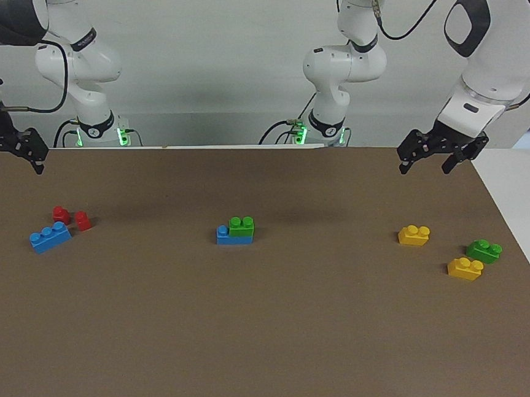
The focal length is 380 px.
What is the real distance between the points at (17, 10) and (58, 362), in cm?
69.2
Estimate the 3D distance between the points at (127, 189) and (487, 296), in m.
1.012
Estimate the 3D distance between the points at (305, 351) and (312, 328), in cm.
6.0
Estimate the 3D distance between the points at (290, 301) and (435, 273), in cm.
39.8
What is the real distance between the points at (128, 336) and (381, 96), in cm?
168.8
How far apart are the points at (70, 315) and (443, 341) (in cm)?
88.1
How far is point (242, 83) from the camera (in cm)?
177.5
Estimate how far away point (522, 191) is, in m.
1.168
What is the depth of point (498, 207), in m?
1.124
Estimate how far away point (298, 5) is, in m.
1.496
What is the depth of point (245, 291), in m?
0.949
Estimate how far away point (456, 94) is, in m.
0.595
